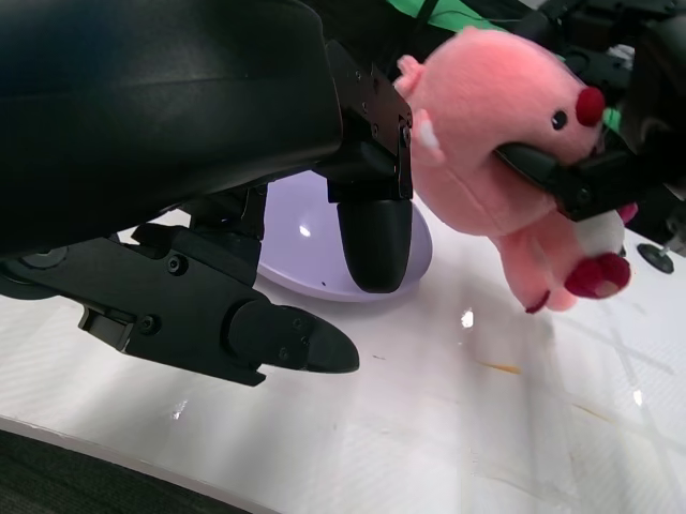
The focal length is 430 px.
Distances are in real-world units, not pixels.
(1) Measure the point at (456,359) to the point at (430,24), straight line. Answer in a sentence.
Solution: It comes to 0.796 m.
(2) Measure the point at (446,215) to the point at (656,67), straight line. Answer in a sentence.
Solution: It comes to 0.122 m.
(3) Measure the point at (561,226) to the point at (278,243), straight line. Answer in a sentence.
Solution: It comes to 0.195 m.
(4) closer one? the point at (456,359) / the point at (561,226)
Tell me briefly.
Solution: The point at (561,226), I think.
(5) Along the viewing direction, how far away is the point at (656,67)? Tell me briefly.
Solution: 0.196 m.
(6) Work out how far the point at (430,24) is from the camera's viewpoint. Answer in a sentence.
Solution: I'd estimate 0.879 m.
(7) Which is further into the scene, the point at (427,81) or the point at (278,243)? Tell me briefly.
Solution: The point at (278,243).
